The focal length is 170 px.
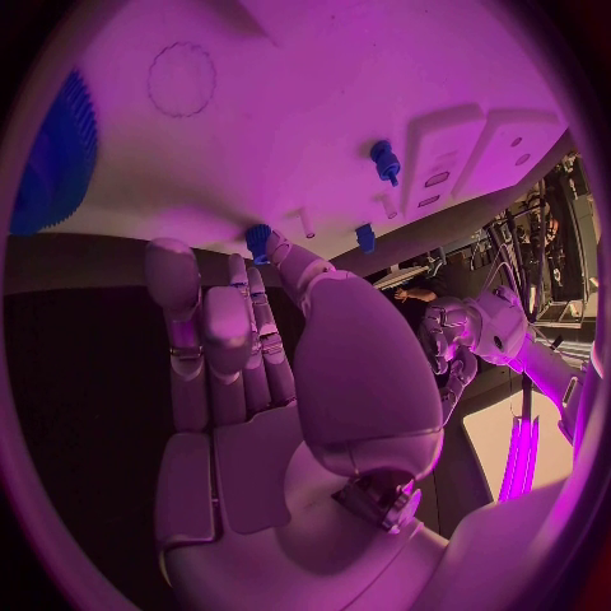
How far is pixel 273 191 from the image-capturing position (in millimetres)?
92

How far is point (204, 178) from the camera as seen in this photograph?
0.066 meters

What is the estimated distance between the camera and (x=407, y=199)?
0.424 feet

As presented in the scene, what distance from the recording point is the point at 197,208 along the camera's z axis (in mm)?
80

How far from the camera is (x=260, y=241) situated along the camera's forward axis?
118 millimetres

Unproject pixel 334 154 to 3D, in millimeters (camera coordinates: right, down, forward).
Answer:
(18, -65, 78)

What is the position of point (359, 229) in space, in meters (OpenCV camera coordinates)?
(0.066, -0.067, 0.179)

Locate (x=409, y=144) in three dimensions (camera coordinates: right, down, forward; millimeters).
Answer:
(65, -77, 74)

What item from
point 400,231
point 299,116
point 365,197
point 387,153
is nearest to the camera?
point 299,116

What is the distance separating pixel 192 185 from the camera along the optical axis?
6.5cm

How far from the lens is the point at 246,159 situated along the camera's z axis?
0.217 feet

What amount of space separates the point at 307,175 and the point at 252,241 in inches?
2.14

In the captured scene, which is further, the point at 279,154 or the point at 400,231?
the point at 400,231

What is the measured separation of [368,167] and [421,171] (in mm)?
45

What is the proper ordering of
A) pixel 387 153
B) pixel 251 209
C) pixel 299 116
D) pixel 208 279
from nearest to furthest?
1. pixel 299 116
2. pixel 387 153
3. pixel 251 209
4. pixel 208 279

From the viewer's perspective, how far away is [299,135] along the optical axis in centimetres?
6.3

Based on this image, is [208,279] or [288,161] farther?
[208,279]

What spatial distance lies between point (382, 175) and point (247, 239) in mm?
97

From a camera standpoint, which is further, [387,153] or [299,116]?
[387,153]

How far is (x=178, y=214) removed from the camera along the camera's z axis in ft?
0.253

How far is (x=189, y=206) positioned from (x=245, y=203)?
0.033m

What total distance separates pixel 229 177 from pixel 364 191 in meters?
0.098
